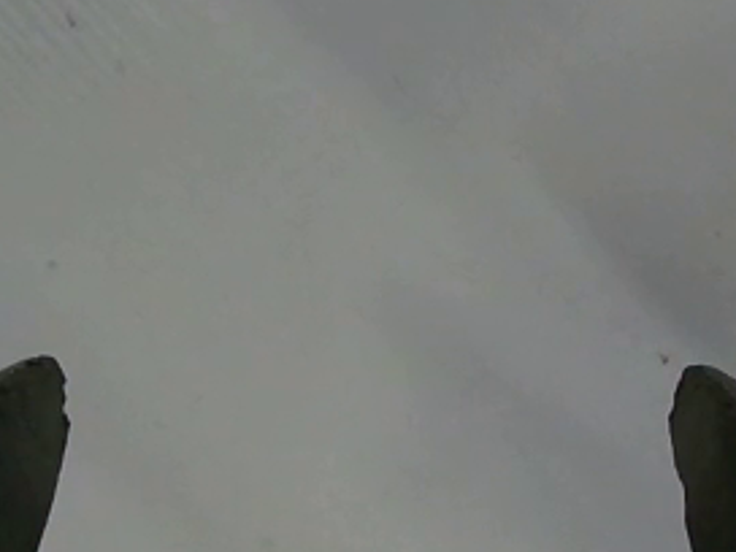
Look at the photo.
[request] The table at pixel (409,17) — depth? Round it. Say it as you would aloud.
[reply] twenty-three centimetres
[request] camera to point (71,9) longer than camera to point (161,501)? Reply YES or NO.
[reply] NO
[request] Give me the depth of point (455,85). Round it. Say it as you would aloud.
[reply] twenty-four centimetres
